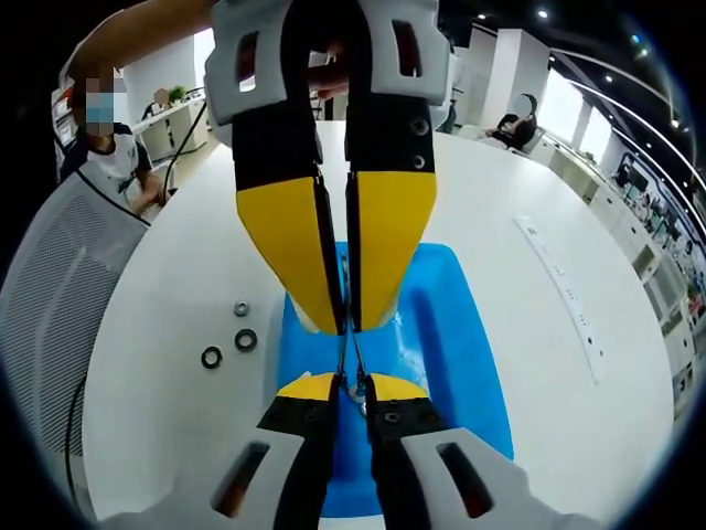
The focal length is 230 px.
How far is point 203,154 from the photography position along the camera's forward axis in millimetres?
2202

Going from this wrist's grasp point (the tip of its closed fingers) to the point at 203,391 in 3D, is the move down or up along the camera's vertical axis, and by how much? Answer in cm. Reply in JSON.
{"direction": "down", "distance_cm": 2.9}

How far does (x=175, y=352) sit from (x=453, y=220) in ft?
1.130

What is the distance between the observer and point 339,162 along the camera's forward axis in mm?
372

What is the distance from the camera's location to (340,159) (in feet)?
1.253

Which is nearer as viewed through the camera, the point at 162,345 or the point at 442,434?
the point at 442,434

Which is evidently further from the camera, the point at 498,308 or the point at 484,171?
the point at 484,171

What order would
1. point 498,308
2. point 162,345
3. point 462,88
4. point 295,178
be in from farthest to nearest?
point 462,88, point 498,308, point 162,345, point 295,178

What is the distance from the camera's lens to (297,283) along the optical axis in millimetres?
62

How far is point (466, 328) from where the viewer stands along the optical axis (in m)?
0.140

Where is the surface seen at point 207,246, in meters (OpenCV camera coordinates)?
(-0.165, -0.026, 0.223)

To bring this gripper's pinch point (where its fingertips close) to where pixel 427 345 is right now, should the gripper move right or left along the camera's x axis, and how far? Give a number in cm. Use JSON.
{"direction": "right", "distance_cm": 5.2}

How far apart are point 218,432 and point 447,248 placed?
0.218 meters

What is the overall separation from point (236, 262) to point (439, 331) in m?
0.198

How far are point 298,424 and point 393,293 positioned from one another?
53 millimetres

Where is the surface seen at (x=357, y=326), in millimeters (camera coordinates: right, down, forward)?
(1, 18, 71)

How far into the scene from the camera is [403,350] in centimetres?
16.7

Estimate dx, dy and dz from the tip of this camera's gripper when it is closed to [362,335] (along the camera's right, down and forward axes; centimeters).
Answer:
(0.1, -1.2, 4.8)

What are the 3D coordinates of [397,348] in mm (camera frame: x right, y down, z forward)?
(32, 60, 168)

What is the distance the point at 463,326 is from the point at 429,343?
0.123 ft

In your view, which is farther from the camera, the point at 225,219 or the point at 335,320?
the point at 225,219

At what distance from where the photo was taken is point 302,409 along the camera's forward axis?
7.1cm

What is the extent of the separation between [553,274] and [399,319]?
24.9cm

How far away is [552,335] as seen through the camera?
0.180 meters

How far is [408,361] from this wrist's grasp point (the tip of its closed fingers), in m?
0.051

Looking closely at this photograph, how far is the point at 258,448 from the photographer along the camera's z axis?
0.048 metres

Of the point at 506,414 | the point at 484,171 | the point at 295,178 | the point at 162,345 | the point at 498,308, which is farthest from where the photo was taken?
the point at 484,171
